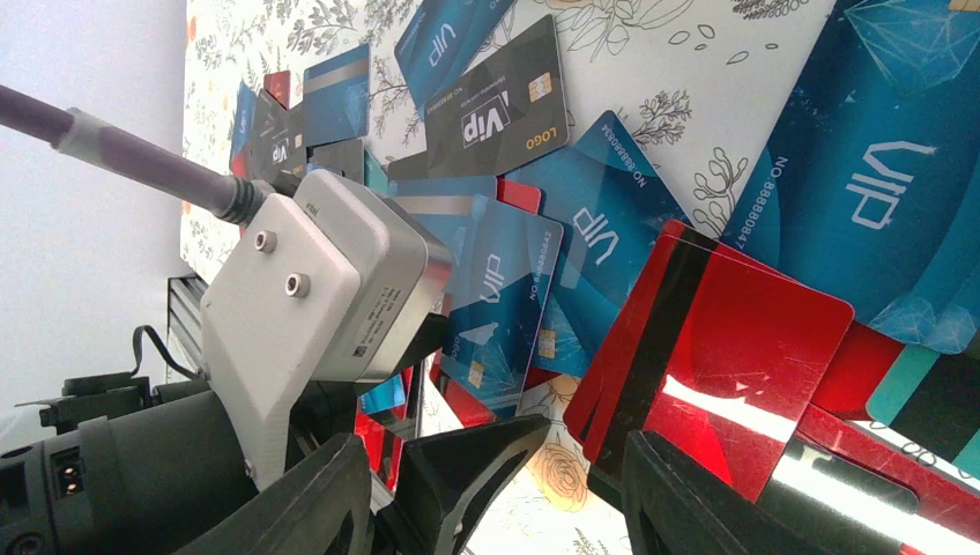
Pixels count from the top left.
Query: When the blue VIP card located at [610, 201] and the blue chip card located at [451, 26] are slid together sideways, which edge of the blue VIP card located at [610, 201] makes contact, right or left?
Result: left
Query: Would the blue chip card located at [451, 26] have a smaller row number than the blue VIP card located at [610, 201] in an image array where row 0 is the top?
Result: yes
Query: When shrinking the frame from the left edge only, which survives the crop longest, the blue VIP card located at [610, 201] or the blue chip card located at [451, 26]?
Result: the blue VIP card
